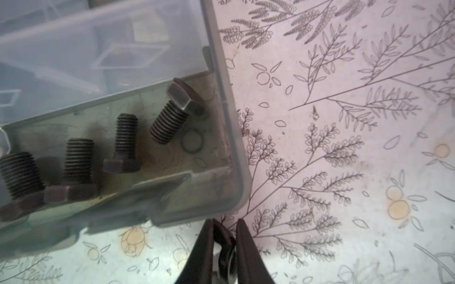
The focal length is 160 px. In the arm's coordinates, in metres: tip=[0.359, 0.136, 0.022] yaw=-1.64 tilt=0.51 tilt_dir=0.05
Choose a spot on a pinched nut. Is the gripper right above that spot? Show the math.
Pinched nut: at (225, 260)
Spot straight below the gripper: (223, 224)
Error right in the picture ≈ 0.002 m
Error up in the picture ≈ -0.014 m
Picture right, in the arm's axes = (cos(yaw), sin(yaw)) = (cos(-1.64), sin(-1.64)) = (-0.069, -0.998)
Picture up, in the arm's axes = (-sin(yaw), cos(yaw)) = (0.998, -0.069)
Move = error right × picture right + error up × picture up = 0.002 × (-0.069, -0.998) + (-0.014) × (0.998, -0.069) = (-0.014, -0.001) m
Goal = tip + move = (0.359, 0.136) + (-0.014, -0.001) = (0.345, 0.135) m
Distance to move = √((-0.014)² + (-0.001)²) = 0.014 m
Lined up (within 0.02 m)? 0.014 < 0.02, so yes
